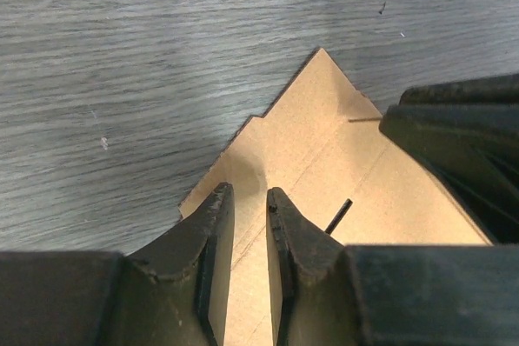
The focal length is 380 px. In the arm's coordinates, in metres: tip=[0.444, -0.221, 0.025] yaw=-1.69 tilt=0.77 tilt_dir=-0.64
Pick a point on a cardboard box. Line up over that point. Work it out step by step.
Cardboard box: pixel (309, 149)
Spot straight below the gripper: (240, 187)
Error right in the image ≈ 0.032 m
Error up in the image ≈ 0.013 m
Image right, in the arm's axes = (cos(yaw), sin(yaw)) = (cos(-1.69), sin(-1.69)) = (-0.119, -0.993)
Image up, in the arm's axes = (-sin(yaw), cos(yaw)) = (0.993, -0.119)
Move = error right · image right + error up · image up = 0.032 · (-0.119, -0.993) + 0.013 · (0.993, -0.119) = (0.009, -0.033) m
New position = tip + move = (0.444, -0.221) + (0.009, -0.033) = (0.453, -0.254) m
Length of the move = √(0.009² + (-0.033)²) = 0.034 m
Already lined up (within 0.02 m)? 0.034 ≥ 0.02, so no
